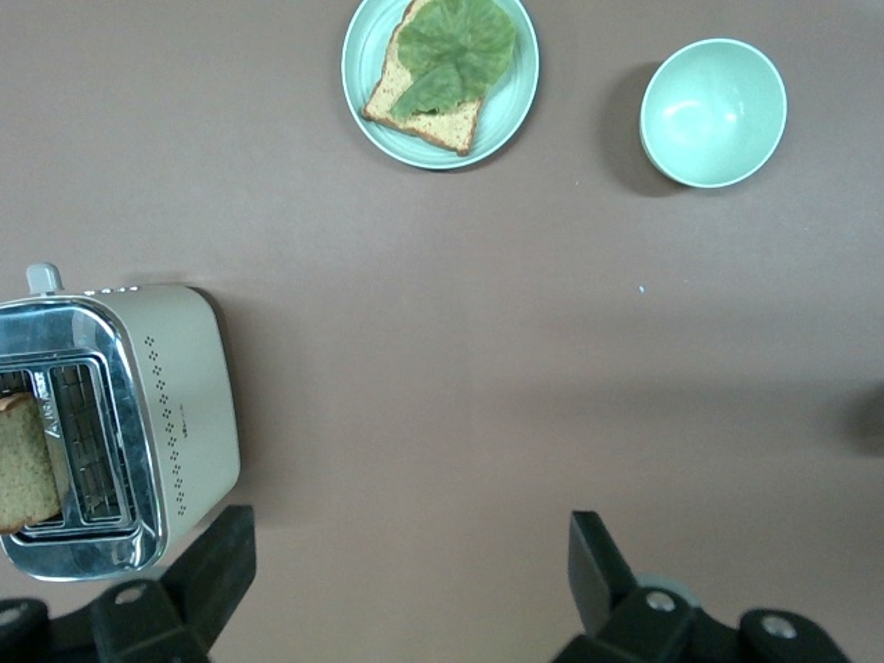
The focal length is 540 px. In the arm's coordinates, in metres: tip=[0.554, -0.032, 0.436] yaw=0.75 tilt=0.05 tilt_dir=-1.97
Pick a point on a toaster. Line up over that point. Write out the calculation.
Toaster: at (126, 430)
Where the gripper would land: (456, 349)
Gap right in the image: about -0.276 m
Gap up in the image: about -0.044 m
Image right, in the arm's axes = (cos(yaw), sin(yaw)) = (cos(0.75), sin(0.75)) = (0.732, 0.682)
Image up, in the arm's axes = (-sin(yaw), cos(yaw)) = (-0.682, 0.732)
Move = gap right * image right + gap up * image up = -0.276 * (0.732, 0.682) + (-0.044) * (-0.682, 0.732) = (-0.172, -0.220) m
Goal = tip + move = (0.554, -0.032) + (-0.172, -0.220) = (0.382, -0.252) m
Distance to move = sqrt((-0.172)^2 + (-0.220)^2) = 0.279 m
Lined up already (within 0.02 m)? 0.279 >= 0.02, so no
